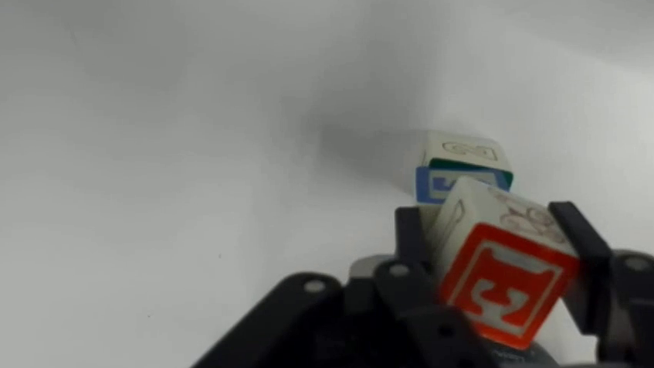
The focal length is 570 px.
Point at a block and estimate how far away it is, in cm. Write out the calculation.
Pixel: (506, 270)
Endpoints: (439, 222), (557, 301)
Size in pixels = sqrt((557 - 439)**2 + (301 - 222)**2) = 142 px
True size ~ 3.6 cm
Depth = focal length * true size / size in pixels = 570 * 3.6 / 142 = 14.5 cm
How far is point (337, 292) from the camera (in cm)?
11.9
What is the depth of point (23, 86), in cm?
22.0
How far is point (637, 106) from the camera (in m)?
0.219
